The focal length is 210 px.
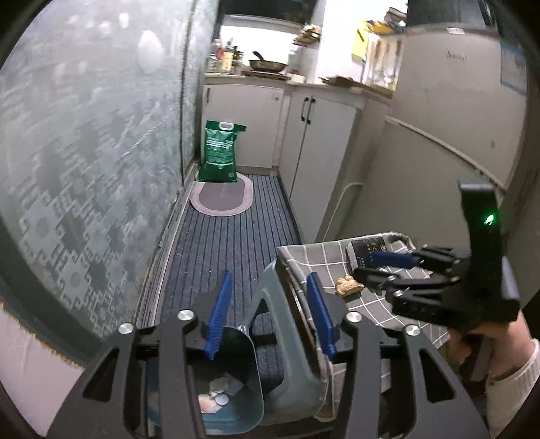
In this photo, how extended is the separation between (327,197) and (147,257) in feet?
2.145

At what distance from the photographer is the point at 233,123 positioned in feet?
4.198

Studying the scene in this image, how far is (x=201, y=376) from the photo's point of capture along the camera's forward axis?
0.464 m

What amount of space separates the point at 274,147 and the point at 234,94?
0.486 m

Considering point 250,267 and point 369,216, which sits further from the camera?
point 250,267

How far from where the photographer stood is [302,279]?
256 mm

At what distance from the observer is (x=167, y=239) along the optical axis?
30.73 inches

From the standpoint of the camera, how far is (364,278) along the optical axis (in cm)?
18.6

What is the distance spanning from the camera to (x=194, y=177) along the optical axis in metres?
1.262

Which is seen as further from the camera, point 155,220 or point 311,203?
point 311,203

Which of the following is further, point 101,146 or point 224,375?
point 224,375

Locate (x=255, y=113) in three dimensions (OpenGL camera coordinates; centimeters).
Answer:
(-8.0, 74.4, -125.4)

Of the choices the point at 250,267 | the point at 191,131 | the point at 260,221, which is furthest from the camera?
the point at 191,131

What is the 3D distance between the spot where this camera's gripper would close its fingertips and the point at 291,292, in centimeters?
14.8

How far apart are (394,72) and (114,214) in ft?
4.930

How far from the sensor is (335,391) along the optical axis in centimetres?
16.4

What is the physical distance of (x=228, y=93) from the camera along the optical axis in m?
1.145

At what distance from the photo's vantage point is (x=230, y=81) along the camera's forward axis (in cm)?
110.6

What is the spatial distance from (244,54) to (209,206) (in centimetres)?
132.0

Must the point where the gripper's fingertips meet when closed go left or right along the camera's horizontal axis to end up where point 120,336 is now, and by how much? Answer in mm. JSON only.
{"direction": "left", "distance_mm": 57}

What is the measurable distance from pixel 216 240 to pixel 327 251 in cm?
71.7

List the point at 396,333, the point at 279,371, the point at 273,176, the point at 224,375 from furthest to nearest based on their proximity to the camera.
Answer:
the point at 273,176 → the point at 279,371 → the point at 224,375 → the point at 396,333

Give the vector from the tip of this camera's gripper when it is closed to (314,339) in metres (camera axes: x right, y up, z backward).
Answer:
(0.053, -0.095, -0.073)

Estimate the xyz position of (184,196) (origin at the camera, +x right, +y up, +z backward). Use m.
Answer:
(-0.446, 0.147, -1.046)

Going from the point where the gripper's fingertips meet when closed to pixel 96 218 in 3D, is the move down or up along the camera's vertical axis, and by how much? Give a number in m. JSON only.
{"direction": "up", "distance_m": 0.045}

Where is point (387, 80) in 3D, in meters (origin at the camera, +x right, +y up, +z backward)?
(0.746, 0.887, -0.893)

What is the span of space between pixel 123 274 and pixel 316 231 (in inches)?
26.88
